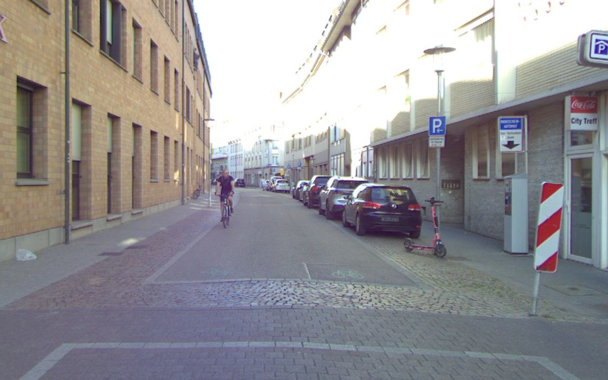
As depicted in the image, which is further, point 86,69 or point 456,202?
point 456,202

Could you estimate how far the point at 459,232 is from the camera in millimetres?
15597

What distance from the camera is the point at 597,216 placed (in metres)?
10.3

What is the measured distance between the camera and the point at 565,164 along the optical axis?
37.2 ft

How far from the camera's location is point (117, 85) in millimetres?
17312

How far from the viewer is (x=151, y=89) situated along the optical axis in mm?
22523

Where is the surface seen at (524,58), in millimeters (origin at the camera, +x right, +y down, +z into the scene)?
(4733, -2788, 12371)

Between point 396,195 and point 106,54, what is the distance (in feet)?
31.8

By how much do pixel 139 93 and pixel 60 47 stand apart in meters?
8.01

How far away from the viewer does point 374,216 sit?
14976mm

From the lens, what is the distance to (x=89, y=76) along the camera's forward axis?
14.5 m

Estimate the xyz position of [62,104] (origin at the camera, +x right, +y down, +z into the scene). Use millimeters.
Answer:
(-5798, -1969, 12088)

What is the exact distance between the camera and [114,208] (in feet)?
57.3

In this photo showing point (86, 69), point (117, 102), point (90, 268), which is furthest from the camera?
point (117, 102)

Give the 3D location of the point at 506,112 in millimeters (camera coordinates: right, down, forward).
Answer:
(4336, -1638, 12289)

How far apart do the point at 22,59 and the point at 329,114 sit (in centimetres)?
3358

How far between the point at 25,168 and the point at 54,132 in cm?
125

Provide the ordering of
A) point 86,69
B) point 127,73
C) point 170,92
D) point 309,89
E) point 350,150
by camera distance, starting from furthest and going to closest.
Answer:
point 309,89 → point 350,150 → point 170,92 → point 127,73 → point 86,69

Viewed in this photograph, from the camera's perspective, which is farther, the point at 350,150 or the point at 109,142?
the point at 350,150

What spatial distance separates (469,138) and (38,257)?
1241cm

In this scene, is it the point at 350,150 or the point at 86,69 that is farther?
the point at 350,150

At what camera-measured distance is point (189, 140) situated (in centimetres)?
3686

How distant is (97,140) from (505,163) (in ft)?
36.9
